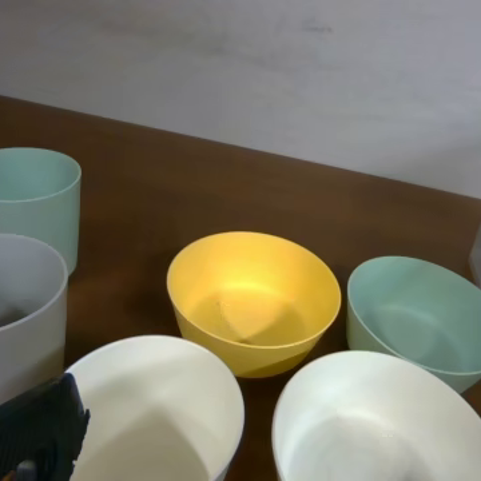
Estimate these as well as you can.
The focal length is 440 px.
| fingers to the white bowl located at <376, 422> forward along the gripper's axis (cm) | 12 |
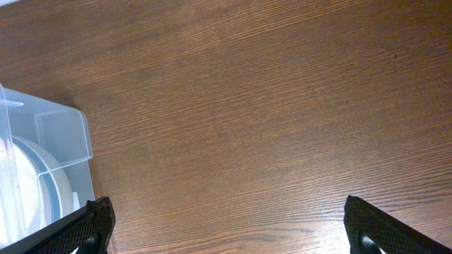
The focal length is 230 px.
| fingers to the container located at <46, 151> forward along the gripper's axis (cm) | 18 |
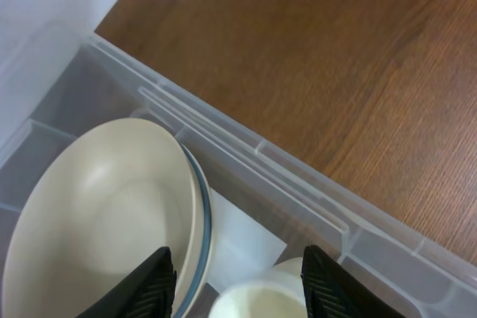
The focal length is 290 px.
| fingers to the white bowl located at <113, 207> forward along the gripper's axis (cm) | 17 |
